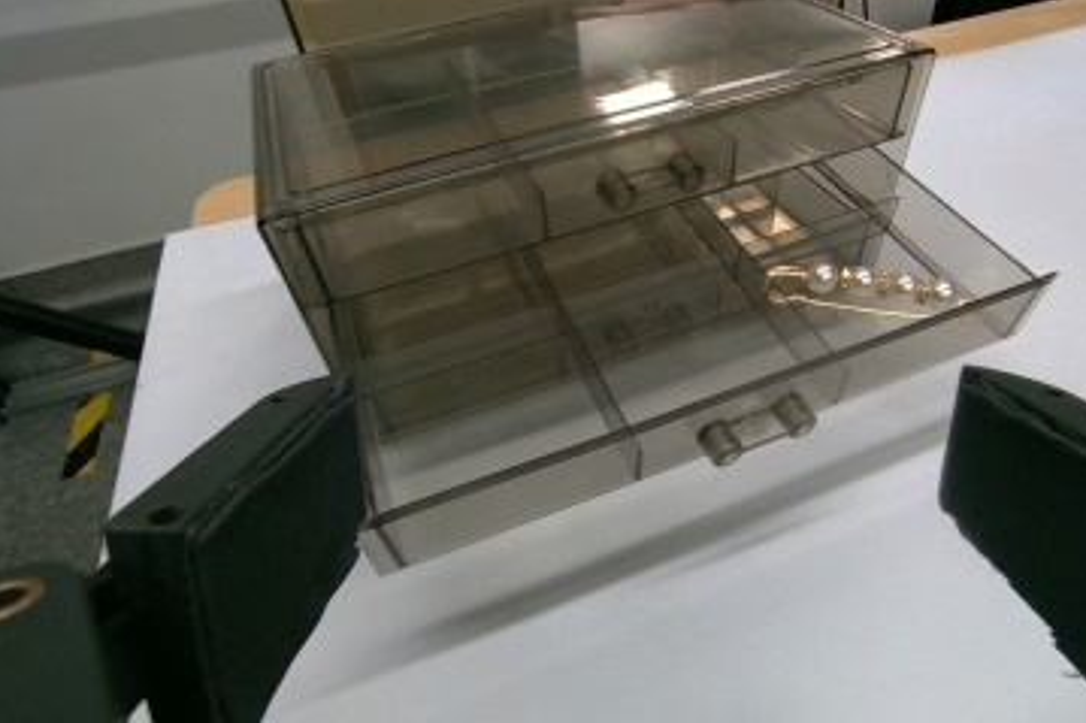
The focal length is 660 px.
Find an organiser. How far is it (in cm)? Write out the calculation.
Location: (621, 255)
Edges: (309, 323), (906, 135)
Size in the image = sqrt((906 - 309)^2 + (323 - 135)^2) = 626 px
Physical size: about 22.9 cm
Distance = focal length * physical size / size in the image = 660 * 22.9 / 626 = 24.1 cm
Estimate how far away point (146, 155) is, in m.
1.21
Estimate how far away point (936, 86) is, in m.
0.44
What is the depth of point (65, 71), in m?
1.08
